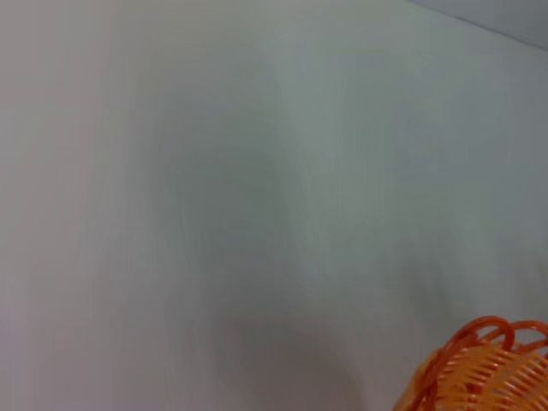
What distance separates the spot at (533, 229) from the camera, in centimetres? Around 45.3 centimetres.
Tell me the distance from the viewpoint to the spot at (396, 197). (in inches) Estimated at 14.3 inches.
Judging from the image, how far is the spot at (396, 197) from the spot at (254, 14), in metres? Roughly 0.157 metres in a straight line.
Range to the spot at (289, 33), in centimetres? 36.4 centimetres from the camera.
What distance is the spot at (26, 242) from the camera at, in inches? About 8.5 inches.
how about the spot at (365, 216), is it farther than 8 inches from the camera Yes
